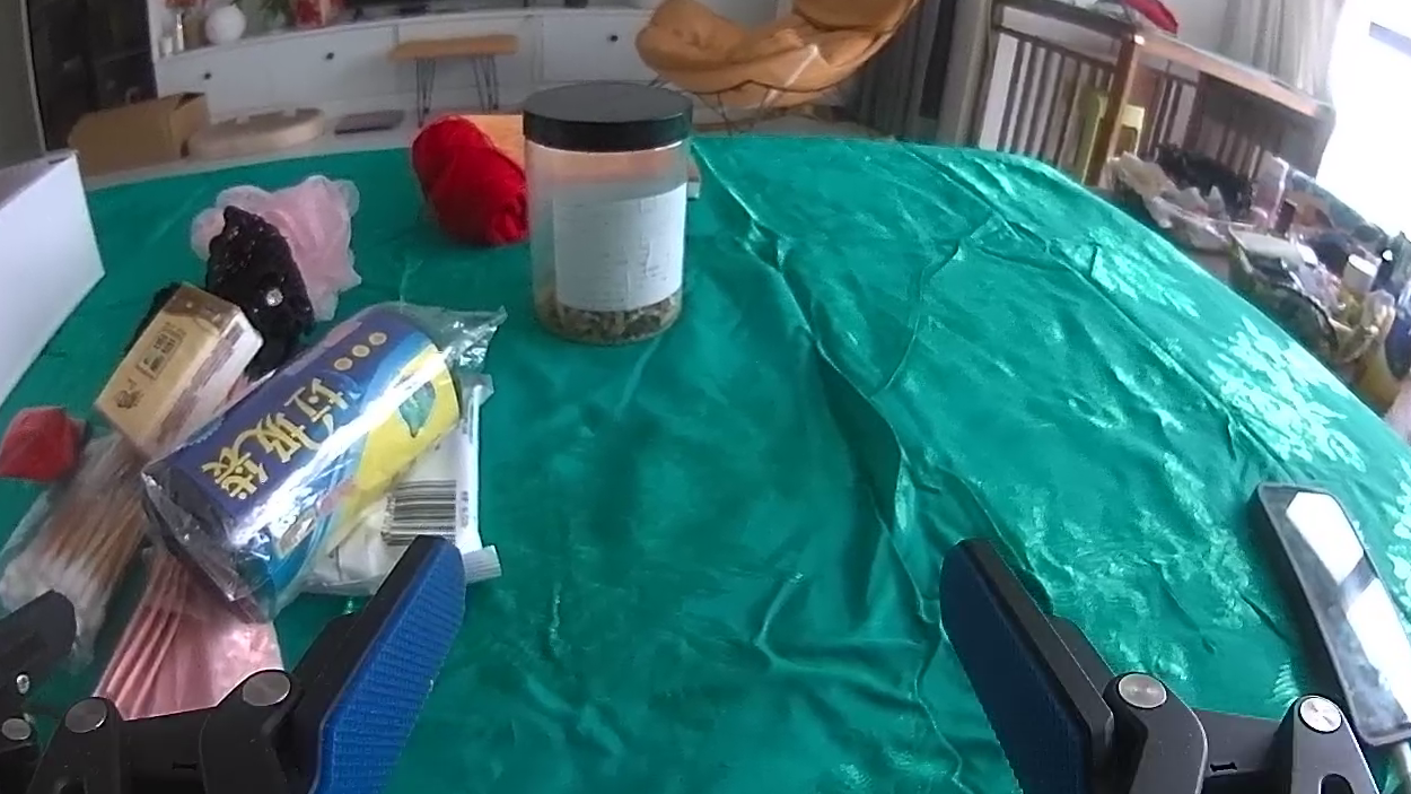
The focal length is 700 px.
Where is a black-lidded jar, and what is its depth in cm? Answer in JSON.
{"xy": [606, 209], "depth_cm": 32.2}
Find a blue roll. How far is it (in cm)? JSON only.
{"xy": [310, 457], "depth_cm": 17.2}
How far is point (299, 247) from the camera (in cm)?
32.8
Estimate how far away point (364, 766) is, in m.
0.069
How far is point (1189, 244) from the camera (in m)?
0.758
